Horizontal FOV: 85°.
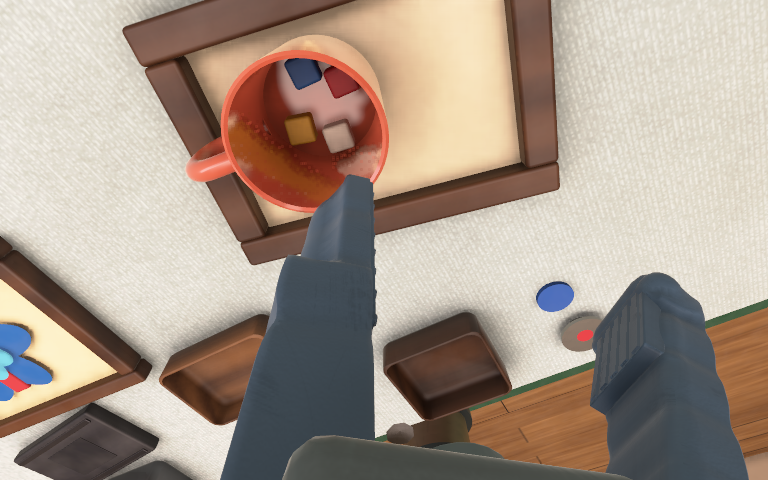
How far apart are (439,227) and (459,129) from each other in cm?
7.7

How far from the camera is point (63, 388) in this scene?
384 millimetres

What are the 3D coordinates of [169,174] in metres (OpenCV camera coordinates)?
(-0.145, -0.044, 0.284)

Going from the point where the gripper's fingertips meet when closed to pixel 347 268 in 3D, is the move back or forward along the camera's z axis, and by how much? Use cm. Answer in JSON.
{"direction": "back", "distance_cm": 5.7}

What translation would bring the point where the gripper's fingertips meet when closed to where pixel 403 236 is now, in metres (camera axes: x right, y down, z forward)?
(0.022, 0.005, 0.166)

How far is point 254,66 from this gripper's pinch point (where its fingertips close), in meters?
0.08

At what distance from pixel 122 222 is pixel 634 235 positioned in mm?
382

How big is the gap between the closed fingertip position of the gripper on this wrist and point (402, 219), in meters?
0.13

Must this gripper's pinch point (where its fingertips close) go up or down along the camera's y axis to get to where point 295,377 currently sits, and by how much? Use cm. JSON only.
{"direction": "down", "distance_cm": 2.9}

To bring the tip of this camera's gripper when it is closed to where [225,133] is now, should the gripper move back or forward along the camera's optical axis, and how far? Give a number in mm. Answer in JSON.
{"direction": "forward", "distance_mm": 38}

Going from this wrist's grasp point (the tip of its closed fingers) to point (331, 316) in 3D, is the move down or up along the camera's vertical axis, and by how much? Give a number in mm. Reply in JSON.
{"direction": "down", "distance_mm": 22}

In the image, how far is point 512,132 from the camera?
26.7 centimetres

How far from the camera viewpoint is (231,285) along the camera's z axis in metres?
0.34

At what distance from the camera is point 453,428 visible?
0.71 m

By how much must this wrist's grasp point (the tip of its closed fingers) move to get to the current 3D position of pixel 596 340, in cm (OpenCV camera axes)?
(8.3, 4.3, 0.0)

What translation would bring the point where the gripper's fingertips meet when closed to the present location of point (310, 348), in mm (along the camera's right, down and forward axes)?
(-5, 26, -78)

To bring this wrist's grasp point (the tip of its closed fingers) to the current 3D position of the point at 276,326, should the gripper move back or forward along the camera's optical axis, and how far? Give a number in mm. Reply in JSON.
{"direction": "back", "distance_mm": 75}

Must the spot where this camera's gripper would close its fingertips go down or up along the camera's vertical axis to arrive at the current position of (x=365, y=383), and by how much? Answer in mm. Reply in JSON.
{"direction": "down", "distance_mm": 31}

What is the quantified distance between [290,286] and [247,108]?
16.1 centimetres

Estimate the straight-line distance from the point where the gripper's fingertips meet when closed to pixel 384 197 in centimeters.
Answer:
14.1
